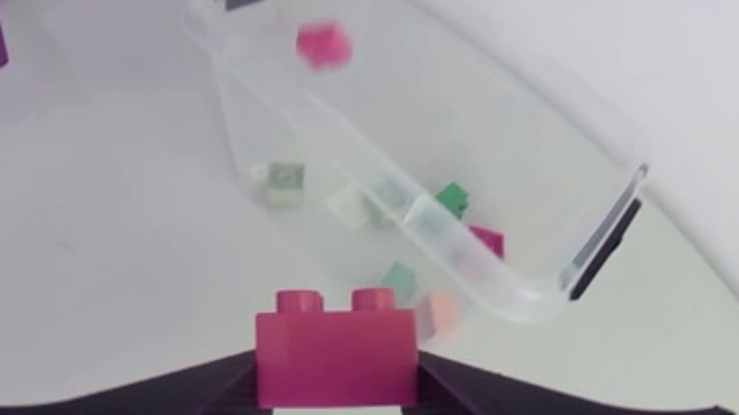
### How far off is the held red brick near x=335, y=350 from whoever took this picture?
8.6 cm

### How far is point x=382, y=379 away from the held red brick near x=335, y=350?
1.1 cm

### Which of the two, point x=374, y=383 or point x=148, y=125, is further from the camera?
Point x=148, y=125

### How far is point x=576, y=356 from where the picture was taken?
35.8 cm

